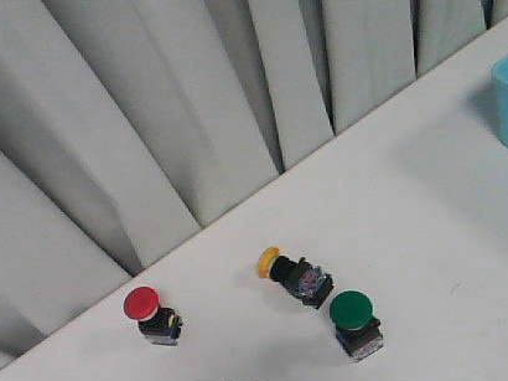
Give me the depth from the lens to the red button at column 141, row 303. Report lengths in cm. 62.9 cm
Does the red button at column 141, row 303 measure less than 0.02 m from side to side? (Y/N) N
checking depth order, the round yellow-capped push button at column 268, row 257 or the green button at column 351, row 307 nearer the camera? The green button
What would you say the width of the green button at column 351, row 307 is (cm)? 3.7 cm
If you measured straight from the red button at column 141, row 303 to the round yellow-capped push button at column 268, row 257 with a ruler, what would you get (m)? 0.144 m
